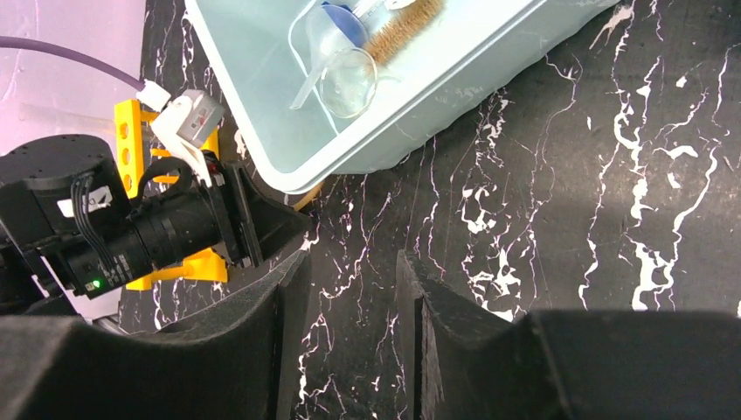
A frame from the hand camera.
In the photo, the brush at pixel column 405, row 28 is found to the right of the gripper.
Measured from the camera, the brush at pixel column 405, row 28 is 0.349 m away.
The blue-capped tube at pixel column 348, row 22 is located 0.281 m from the end effector's fingertips.
